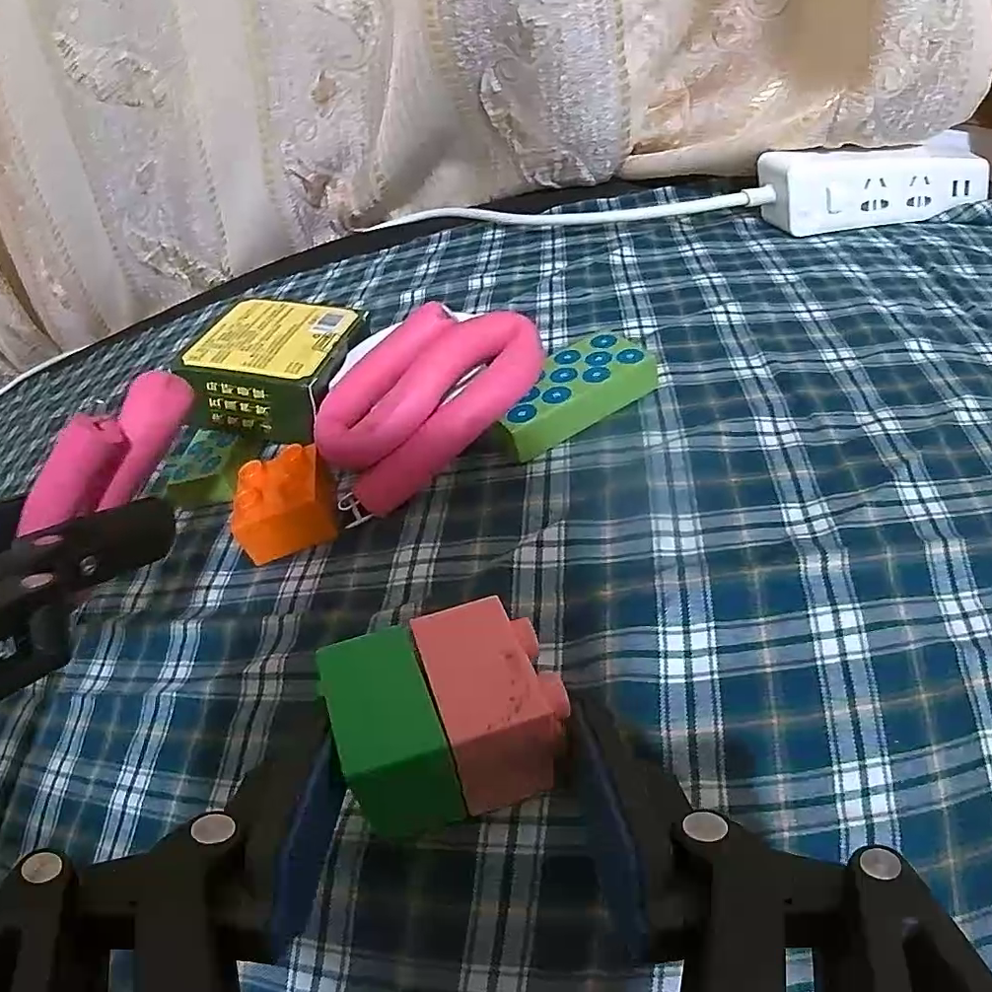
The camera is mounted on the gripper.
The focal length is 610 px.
(1) If this photo were rotated 90 degrees counterclockwise, would the orange plastic building brick located at column 282, row 512 end up nearer the bottom or top?
[1] bottom
[2] top
Solution: 1
(2) If a detector's box for the orange plastic building brick located at column 282, row 512 landed squarely on the white plug, is the box displaced to the left or right of where it belongs?
[1] right
[2] left
Solution: 1
(3) If the image were mirrored left to right before planning, on which side, left or right, would the white plug appear?
[1] right
[2] left
Solution: 2
(4) If someone viewed this photo upside down, would the white plug look lower than the orange plastic building brick located at column 282, row 512 to them?
[1] yes
[2] no
Solution: 1
